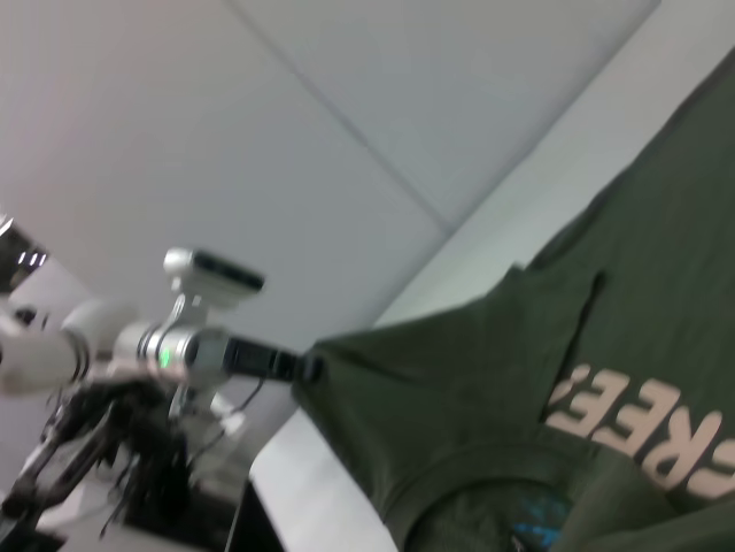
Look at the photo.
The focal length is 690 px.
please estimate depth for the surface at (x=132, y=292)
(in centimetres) Roughly 90.2 centimetres from the viewpoint.
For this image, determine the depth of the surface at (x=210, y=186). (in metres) Approximately 0.926 metres.
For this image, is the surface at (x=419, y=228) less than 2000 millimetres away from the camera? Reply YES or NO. YES
